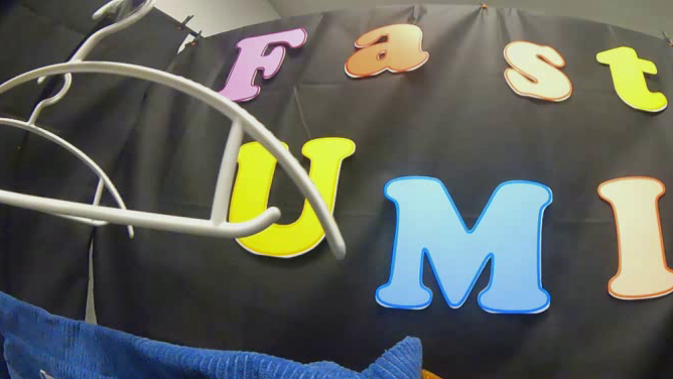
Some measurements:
For the surface at 394,311 and the surface at 410,41, whose distance to the camera is larger?
a) the surface at 394,311
b) the surface at 410,41
b

For the surface at 338,183 and the surface at 285,309, whose distance to the camera is larger?
a) the surface at 285,309
b) the surface at 338,183
b

For the surface at 420,260 and the surface at 234,201, whose distance to the camera is larger?
a) the surface at 420,260
b) the surface at 234,201
b

camera to the surface at 235,342 distance pls
a) 12in
b) 45in
c) 23in
d) 6in
c

how far between the surface at 285,309 and the surface at 338,183
a) 4in
b) 3in
c) 12in
d) 7in
c

Tell me how far it is between the surface at 410,41 and the surface at 235,342.
a) 81in
b) 176in
c) 37in
c

